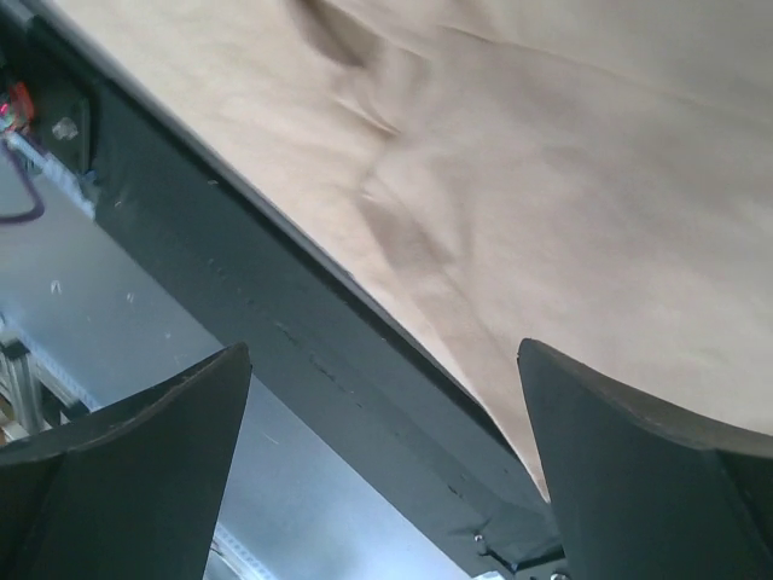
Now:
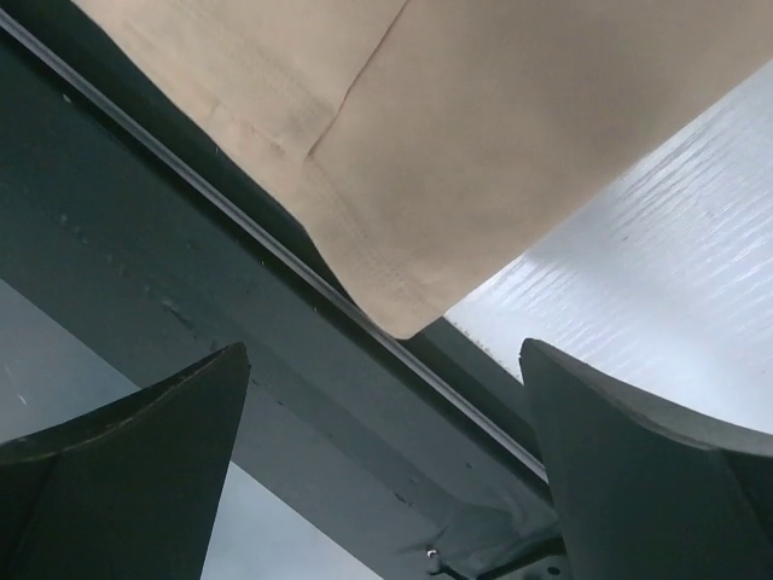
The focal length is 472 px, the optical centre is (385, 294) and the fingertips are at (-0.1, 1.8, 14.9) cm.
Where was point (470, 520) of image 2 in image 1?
[509, 516]
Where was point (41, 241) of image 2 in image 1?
[197, 275]
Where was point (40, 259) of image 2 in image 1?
[196, 287]
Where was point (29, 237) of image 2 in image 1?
[189, 272]
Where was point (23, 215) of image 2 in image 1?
[186, 257]
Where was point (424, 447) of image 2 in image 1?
[469, 452]
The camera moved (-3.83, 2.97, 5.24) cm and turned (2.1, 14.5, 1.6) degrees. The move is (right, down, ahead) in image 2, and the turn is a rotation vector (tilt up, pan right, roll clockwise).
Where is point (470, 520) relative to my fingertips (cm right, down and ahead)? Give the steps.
In image 1: (509, 516)
Lens distortion: small
With the camera's turn undone = (509, 516) rotated by (-2.1, -14.5, -1.6) degrees = (394, 527)
Parallax in x = 394 − 470 = -76 px
Pixels from centre = 394 − 385 = 9 px
Depth = (focal length × move right − pixels from centre × move ahead) / parallax = (472 × (-3.83) − 9 × 5.24) / (-76) = (-1807.76 − 47.16) / (-76) = -1854.92 / (-76) = 24.4 cm
Right of the camera ≈ 4.5 cm
Down from the camera ≈ 11.9 cm
From the fingertips = (right, down, depth) − fingertips = (4.5, 11.9, 24.4) − (-0.1, 1.8, 14.9) = (4.6, 10.1, 9.5) cm
Is that point where the fingertips would close? no
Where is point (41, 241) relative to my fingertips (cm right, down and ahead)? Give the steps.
In image 1: (197, 275)
Lens distortion: small
With the camera's turn undone = (197, 275) rotated by (-2.1, -14.5, -1.6) degrees = (39, 299)
Parallax in y = 299 − 241 = 58 px
Pixels from centre = 299 − 294 = 5 px
Depth = (focal length × move down − pixels from centre × move ahead) / parallax = (472 × 2.97 − 5 × 5.24) / 58 = (1401.84 − 26.2) / 58 = 1375.64 / 58 = 23.7 cm
Right of the camera ≈ -17.5 cm
Down from the camera ≈ -2.7 cm
From the fingertips = (right, down, depth) − fingertips = (-17.5, -2.7, 23.7) − (-0.1, 1.8, 14.9) = (-17.4, -4.5, 8.8) cm
Is that point where the fingertips would close? no
